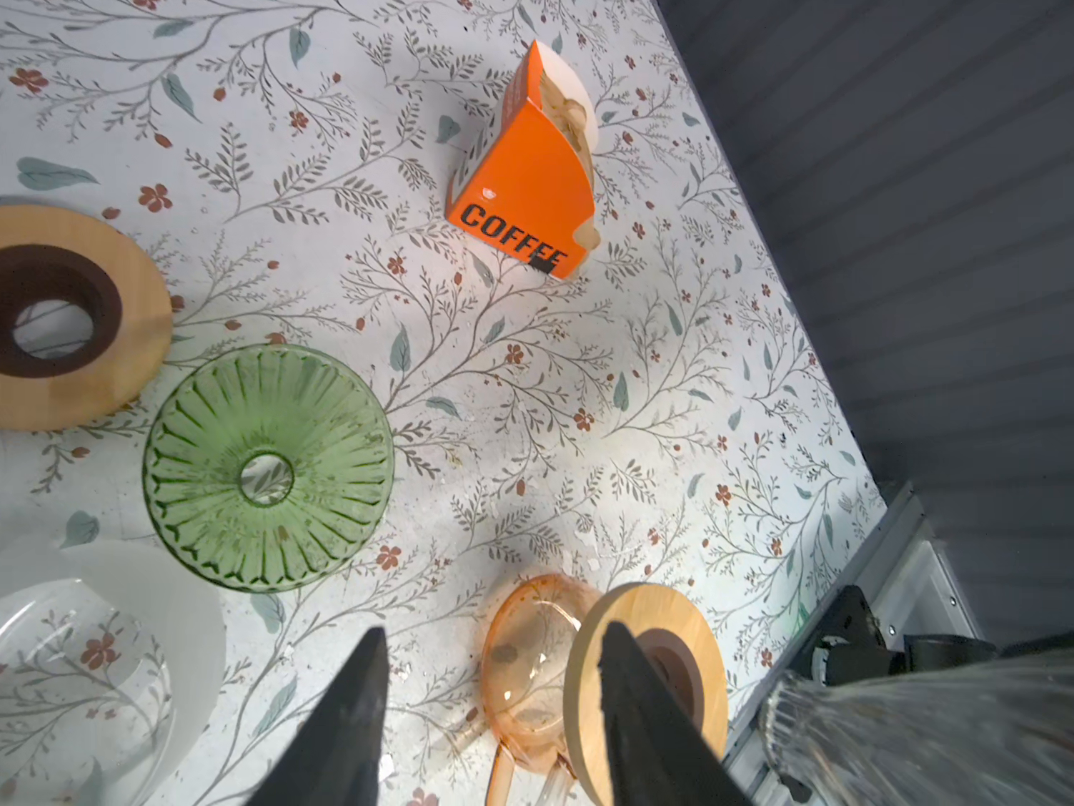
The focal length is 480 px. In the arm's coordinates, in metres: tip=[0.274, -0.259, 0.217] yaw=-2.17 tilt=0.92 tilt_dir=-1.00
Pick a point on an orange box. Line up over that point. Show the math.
Orange box: at (519, 196)
Going straight down, the gripper lands at: (315, 603)
Gap right in the picture ~ 0.097 m
Gap up in the picture ~ 0.244 m
Picture right, in the arm's axes = (cos(yaw), sin(yaw)) = (cos(-2.17), sin(-2.17)) = (-0.564, -0.826)
Picture up, in the arm's axes = (-sin(yaw), cos(yaw)) = (0.826, -0.564)
Move = gap right * picture right + gap up * picture up = 0.097 * (-0.564, -0.826) + 0.244 * (0.826, -0.564) = (0.147, -0.218) m
New position = tip + move = (0.274, -0.259) + (0.147, -0.218) = (0.421, -0.477) m
Length of the move = sqrt(0.147**2 + (-0.218)**2) = 0.263 m
Lined up before the move (within 0.02 m)? 0.263 >= 0.02, so no
